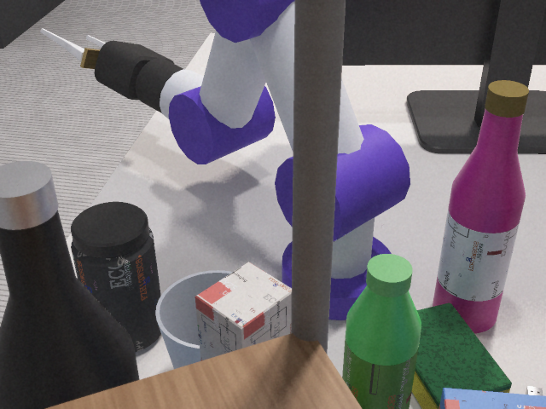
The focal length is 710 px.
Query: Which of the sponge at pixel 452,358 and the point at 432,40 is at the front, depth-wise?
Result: Closer: the sponge at pixel 452,358
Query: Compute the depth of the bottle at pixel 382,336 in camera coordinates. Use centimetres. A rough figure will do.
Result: 48 cm from the camera.
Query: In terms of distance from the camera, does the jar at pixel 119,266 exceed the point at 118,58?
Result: No
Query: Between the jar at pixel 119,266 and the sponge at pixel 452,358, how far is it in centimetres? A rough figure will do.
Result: About 28 cm.
